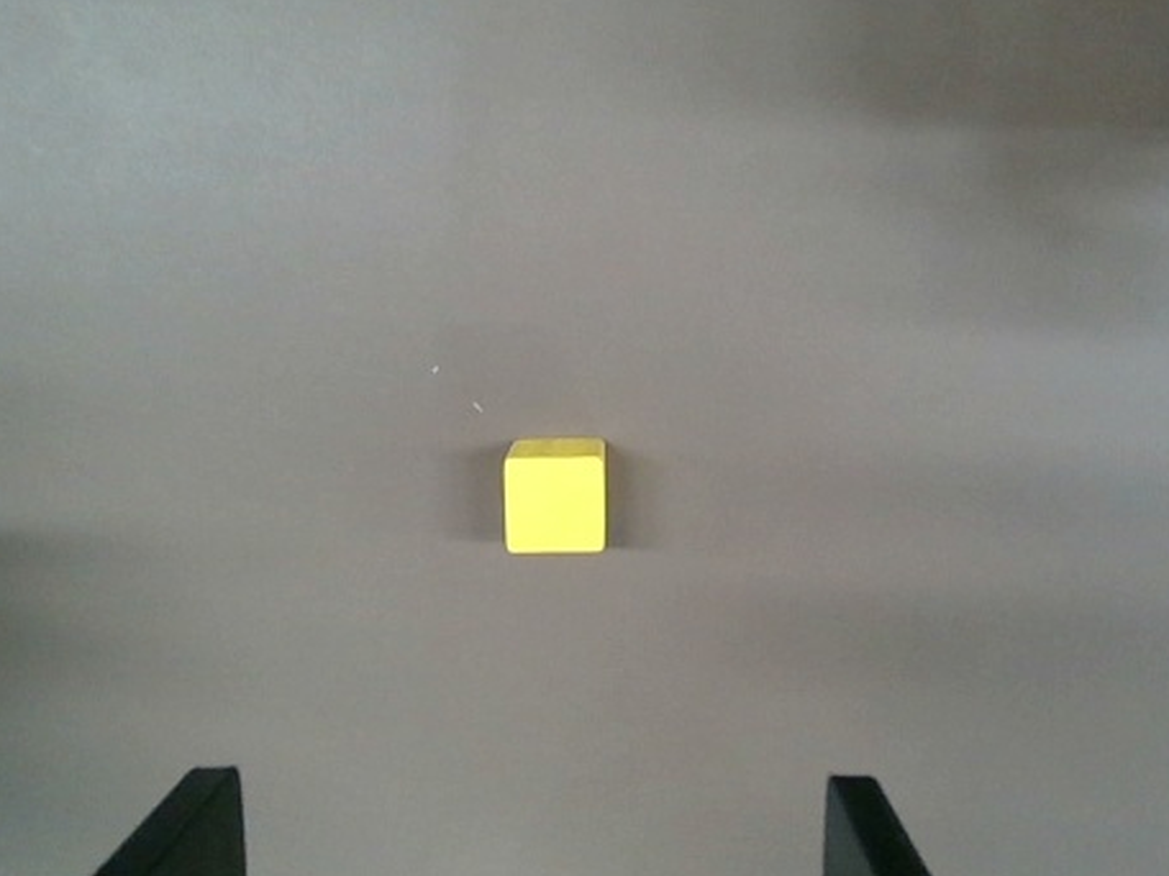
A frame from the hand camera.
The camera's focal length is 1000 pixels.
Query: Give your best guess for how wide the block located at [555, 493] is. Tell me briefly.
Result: The width of the block located at [555, 493] is 2.1 in.
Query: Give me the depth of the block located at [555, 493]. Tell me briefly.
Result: The block located at [555, 493] has a depth from the camera of 19.5 in.
